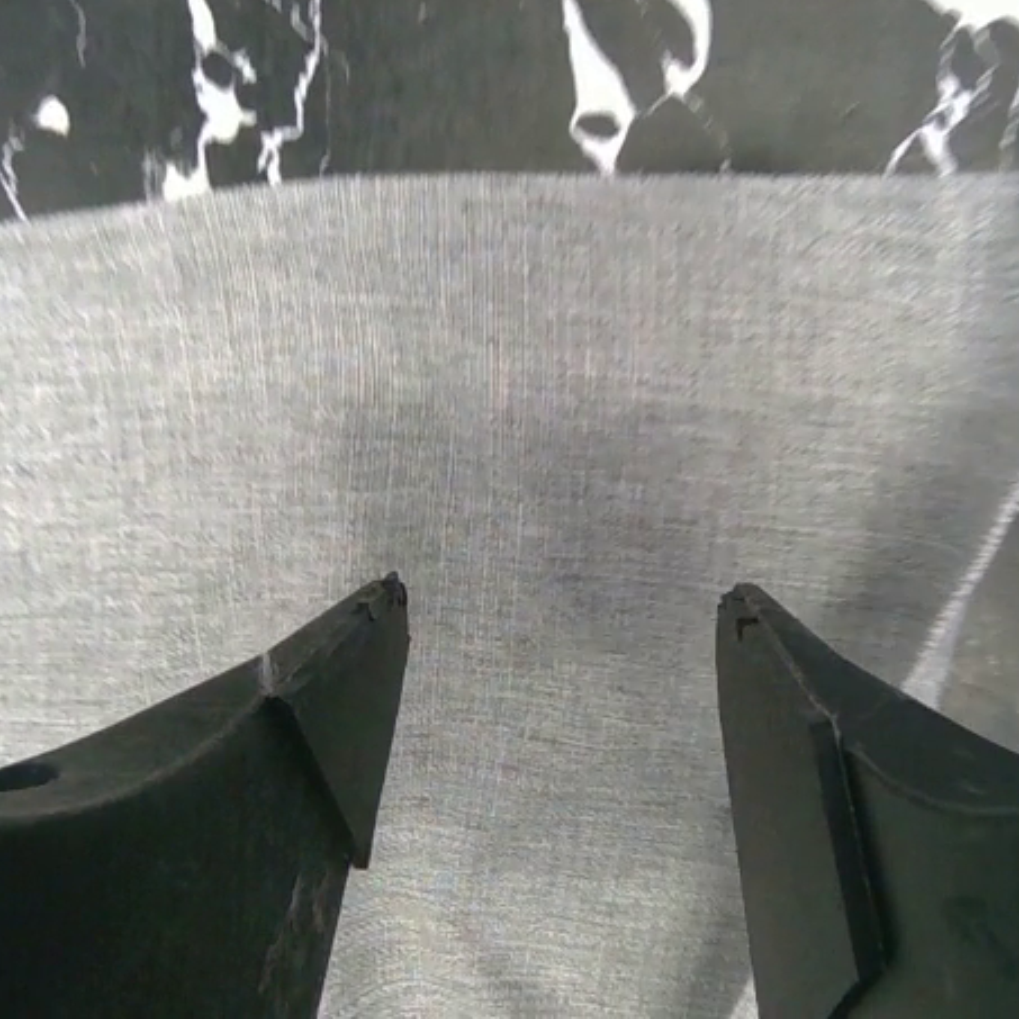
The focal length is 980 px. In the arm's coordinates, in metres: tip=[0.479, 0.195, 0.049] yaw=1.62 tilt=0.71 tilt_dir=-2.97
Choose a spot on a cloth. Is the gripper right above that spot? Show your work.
Cloth: pixel (50, 446)
Going straight down, the gripper lands at: (578, 553)
Error right in the image: about -0.100 m
Error up in the image: about 0.020 m
Image right, in the arm's axes = (cos(yaw), sin(yaw)) = (cos(1.62), sin(1.62)) = (-0.049, 0.999)
Image up, in the arm's axes = (-sin(yaw), cos(yaw)) = (-0.999, -0.049)
Move = error right * image right + error up * image up = -0.100 * (-0.049, 0.999) + 0.020 * (-0.999, -0.049) = (-0.015, -0.101) m
Goal = tip + move = (0.479, 0.195) + (-0.015, -0.101) = (0.464, 0.094) m
Distance to move = sqrt((-0.015)^2 + (-0.101)^2) = 0.102 m
Lined up (within 0.02 m)? 0.102 >= 0.02, so no
